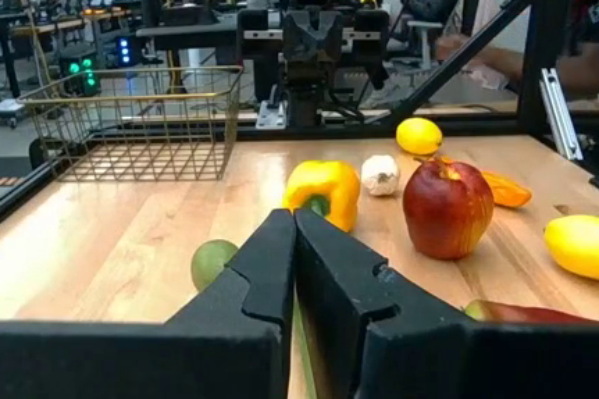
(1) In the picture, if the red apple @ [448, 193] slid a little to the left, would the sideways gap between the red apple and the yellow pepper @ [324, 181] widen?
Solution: no
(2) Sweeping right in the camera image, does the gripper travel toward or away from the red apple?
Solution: toward
